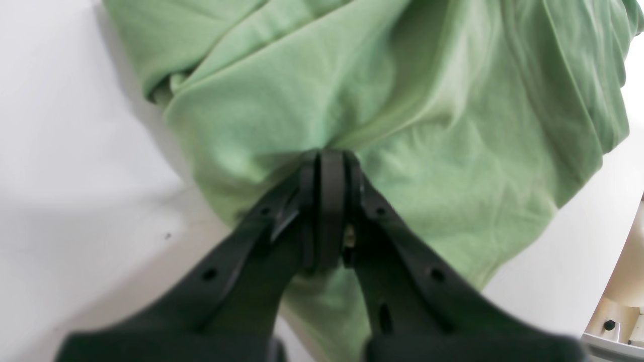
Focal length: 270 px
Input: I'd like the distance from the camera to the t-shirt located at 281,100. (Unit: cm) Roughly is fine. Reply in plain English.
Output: 11 cm or so.
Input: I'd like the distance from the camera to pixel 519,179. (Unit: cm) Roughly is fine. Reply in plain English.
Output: 16 cm or so.
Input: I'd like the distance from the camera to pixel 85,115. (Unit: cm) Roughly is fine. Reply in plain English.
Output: 10 cm or so.
